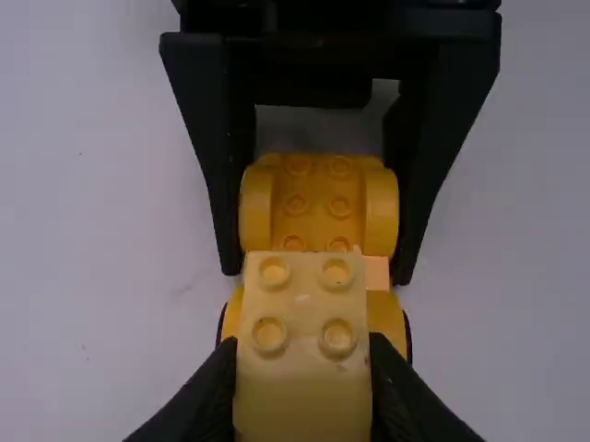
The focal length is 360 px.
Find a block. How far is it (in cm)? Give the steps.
Position in the image: (304, 368)
Opposite edges: (238, 346), (368, 346)
Size in the image = 368 - 238 = 130 px
Physical size: about 3.0 cm
Distance = focal length * physical size / size in the image = 360 * 3.0 / 130 = 8.3 cm
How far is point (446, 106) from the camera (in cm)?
10.6
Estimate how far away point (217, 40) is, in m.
0.10
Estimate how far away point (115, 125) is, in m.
0.18
